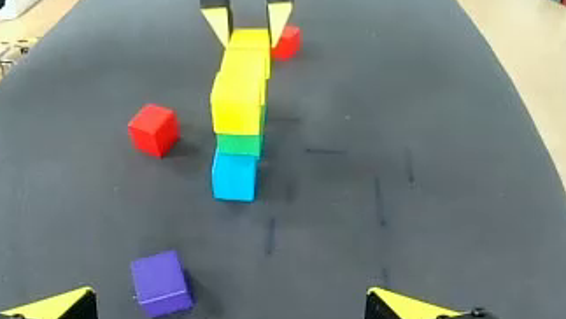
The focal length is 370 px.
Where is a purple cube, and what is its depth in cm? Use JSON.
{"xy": [156, 274], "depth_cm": 21.2}
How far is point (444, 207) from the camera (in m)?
0.26
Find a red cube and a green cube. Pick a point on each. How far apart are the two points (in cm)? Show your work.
Red cube: pixel (153, 128), depth ≈ 29.8 cm
Green cube: pixel (230, 142), depth ≈ 25.9 cm
Offset across the image ≈ 6.7 cm
Depth offset = 29.8 − 25.9 = 3.9 cm
Distance = √(offset across the image² + depth offset²) = √(6.7² + 3.9²) = 7.8 cm
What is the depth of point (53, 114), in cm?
36.9
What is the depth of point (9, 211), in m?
0.28
